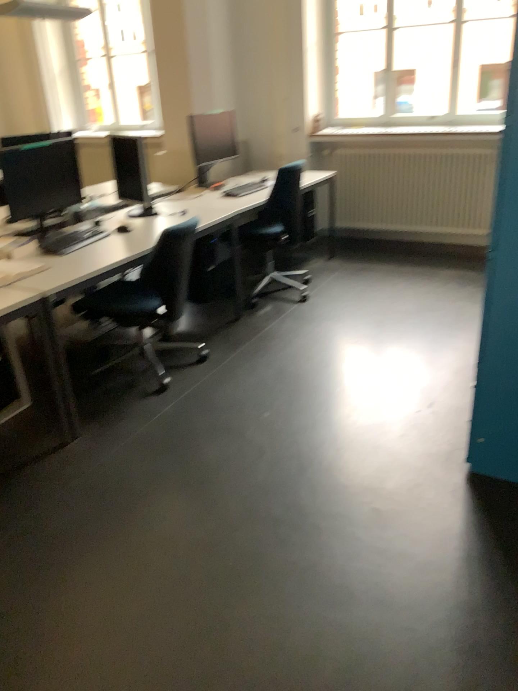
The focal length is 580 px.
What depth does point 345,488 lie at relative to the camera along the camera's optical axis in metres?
2.23

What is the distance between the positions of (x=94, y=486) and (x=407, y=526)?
1221 millimetres

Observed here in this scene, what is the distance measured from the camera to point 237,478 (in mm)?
2320

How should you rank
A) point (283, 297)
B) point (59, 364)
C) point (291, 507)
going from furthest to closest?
point (283, 297) > point (59, 364) > point (291, 507)

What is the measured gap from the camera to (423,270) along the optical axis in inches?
176

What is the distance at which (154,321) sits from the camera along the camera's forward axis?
311 centimetres

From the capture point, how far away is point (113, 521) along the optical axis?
6.98 feet

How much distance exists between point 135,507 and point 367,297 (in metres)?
2.41

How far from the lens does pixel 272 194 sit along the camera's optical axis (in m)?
4.01

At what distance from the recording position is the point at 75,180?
3.14m

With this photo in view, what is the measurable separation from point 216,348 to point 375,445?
51.1 inches

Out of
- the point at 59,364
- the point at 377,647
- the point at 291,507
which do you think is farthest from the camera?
the point at 59,364

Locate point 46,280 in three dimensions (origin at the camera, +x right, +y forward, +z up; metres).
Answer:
(-0.90, 2.44, 0.24)

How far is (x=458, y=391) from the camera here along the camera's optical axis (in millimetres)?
2846

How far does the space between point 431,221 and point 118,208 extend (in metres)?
2.80

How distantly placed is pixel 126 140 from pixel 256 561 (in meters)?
2.61

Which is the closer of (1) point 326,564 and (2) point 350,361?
(1) point 326,564

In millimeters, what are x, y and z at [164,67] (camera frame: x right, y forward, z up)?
(-742, 4582, 2151)

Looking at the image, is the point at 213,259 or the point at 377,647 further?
the point at 213,259

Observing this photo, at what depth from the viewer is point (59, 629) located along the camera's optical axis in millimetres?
1727

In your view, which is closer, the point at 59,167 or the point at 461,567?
the point at 461,567

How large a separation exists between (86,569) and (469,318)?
8.80ft

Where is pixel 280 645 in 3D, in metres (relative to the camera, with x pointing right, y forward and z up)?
(0.07, 1.65, -0.88)
